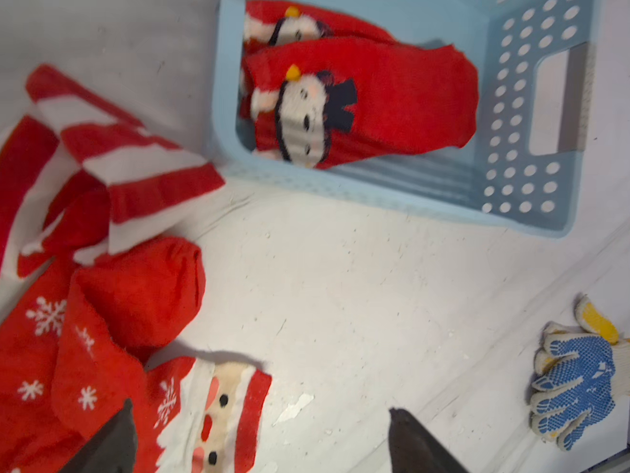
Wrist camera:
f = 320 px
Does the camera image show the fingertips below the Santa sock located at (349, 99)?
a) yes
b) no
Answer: a)
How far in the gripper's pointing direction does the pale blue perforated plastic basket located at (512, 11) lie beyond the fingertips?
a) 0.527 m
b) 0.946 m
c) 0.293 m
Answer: c)
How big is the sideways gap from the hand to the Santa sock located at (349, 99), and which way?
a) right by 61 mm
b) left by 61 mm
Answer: a)
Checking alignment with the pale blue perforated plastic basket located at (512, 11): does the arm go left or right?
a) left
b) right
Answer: b)
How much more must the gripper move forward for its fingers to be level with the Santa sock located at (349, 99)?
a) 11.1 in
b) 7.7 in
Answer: b)
